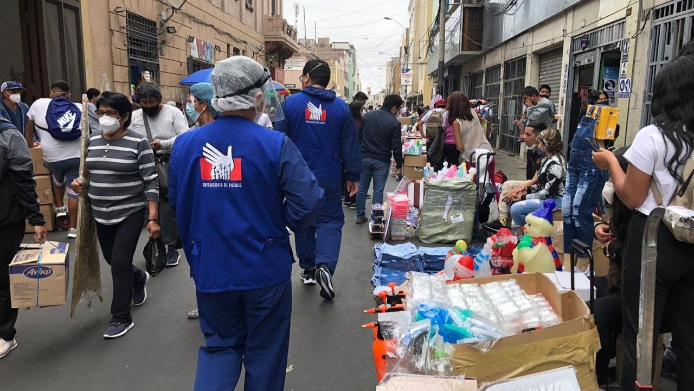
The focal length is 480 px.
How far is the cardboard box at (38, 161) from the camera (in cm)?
658.6
